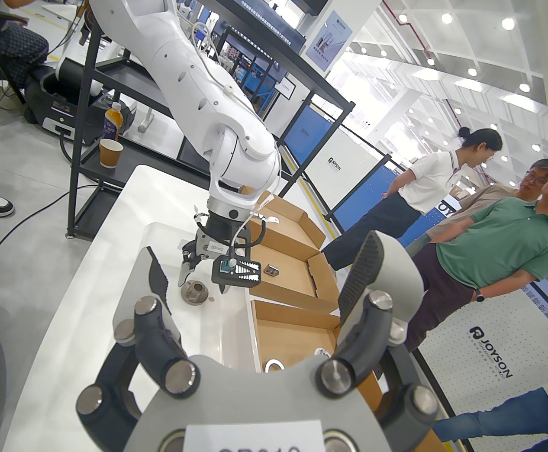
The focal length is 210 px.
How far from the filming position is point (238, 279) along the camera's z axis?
0.291 m

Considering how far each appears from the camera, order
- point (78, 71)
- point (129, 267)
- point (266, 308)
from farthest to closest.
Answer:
point (78, 71) → point (266, 308) → point (129, 267)

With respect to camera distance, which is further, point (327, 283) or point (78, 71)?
point (78, 71)

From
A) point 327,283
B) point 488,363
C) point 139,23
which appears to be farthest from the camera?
point 488,363

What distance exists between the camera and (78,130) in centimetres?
59.1

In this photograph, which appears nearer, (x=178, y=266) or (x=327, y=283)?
(x=178, y=266)

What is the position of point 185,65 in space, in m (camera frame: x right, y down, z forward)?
(-0.123, -0.220, 0.269)

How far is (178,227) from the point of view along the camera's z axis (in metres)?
0.489

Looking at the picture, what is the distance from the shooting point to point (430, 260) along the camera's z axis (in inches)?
43.68

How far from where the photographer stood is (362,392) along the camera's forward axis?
0.455m

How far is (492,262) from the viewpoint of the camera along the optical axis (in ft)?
2.957

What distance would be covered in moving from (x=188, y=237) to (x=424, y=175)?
4.534 feet

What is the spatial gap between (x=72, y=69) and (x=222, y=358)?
1.620 meters

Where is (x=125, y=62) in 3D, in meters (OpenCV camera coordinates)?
(-0.579, -0.638, 0.740)

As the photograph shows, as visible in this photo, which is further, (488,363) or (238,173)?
(488,363)

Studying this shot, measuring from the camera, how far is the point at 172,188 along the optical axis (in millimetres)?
564

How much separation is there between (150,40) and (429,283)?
1.412 m

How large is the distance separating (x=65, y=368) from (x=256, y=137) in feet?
1.263

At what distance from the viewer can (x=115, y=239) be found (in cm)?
37.6

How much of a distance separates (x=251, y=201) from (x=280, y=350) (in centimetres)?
31.3

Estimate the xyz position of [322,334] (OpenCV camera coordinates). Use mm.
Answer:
(122, 277, 528)

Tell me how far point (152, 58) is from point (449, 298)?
4.662 feet

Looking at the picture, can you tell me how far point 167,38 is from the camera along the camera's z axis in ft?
0.875
